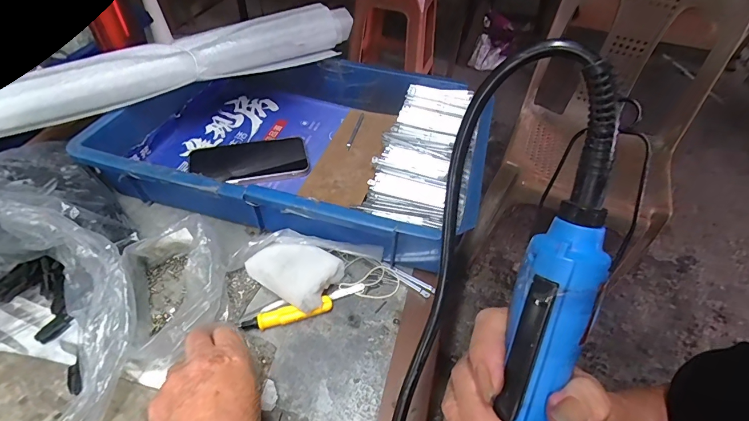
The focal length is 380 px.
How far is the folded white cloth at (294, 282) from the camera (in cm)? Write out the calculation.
Opposite edges: (248, 258), (320, 306)
Physical span across the view ≈ 8.5 cm
Span in the image = √((320 − 248)² + (306 − 258)²) = 87 px
Distance = focal length × physical span ÷ span in the image = 380 × 8.5 ÷ 87 = 37.1 cm
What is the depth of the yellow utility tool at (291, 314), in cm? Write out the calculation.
Opposite edges: (238, 328), (333, 302)
Physical span across the view ≈ 9.2 cm
Span in the image = √((333 − 238)² + (328 − 302)²) = 98 px
Distance = focal length × physical span ÷ span in the image = 380 × 9.2 ÷ 98 = 35.7 cm
